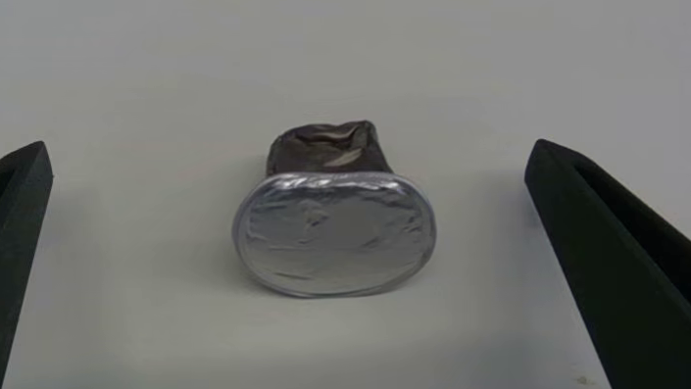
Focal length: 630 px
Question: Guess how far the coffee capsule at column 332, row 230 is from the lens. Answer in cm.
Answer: It's about 11.5 centimeters away.

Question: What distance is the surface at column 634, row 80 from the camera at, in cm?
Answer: About 15.9 centimeters from the camera.

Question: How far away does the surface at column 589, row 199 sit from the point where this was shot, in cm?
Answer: It's roughly 10.5 centimeters from the lens.

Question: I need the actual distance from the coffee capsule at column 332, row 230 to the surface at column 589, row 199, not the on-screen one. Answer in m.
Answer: Estimated: 0.042 meters.

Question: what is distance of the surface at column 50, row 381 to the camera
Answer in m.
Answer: I'd say 0.124 meters.

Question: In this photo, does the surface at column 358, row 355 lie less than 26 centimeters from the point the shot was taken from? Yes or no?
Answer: yes

